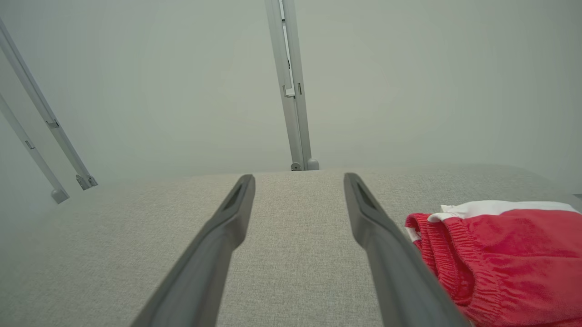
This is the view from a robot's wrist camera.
- Tell me if the red garment seen at 504,255 is nearer to the camera than 300 millimeters. (yes/no)
- yes
- Depth to the spot at 276,207, please. Use millimeters. Answer in a sentence.
- Looking through the camera, the spot at 276,207 is about 368 millimeters away.
- what depth is the spot at 313,250 at
Use millimeters. Answer in a sentence.
- Looking through the camera, the spot at 313,250 is about 280 millimeters away.
- Along the viewing direction, how far away is the spot at 525,116 (millimeters)? Answer in a sentence.
- Looking through the camera, the spot at 525,116 is about 595 millimeters away.
- Compare the spot at 53,198 with the spot at 315,101: which one is closer to the camera? Answer in a sentence.
- From the camera's viewpoint, the closer of the spot at 53,198 and the spot at 315,101 is the spot at 315,101.
- Verify: the spot at 50,53 has smaller depth from the camera than the spot at 442,267. (yes/no)
- no
- how far is it the spot at 315,101 to the red garment seen at 504,255
Use millimeters. Answer in a sentence.
- The real-world distance between the spot at 315,101 and the red garment seen at 504,255 is approximately 587 millimeters.
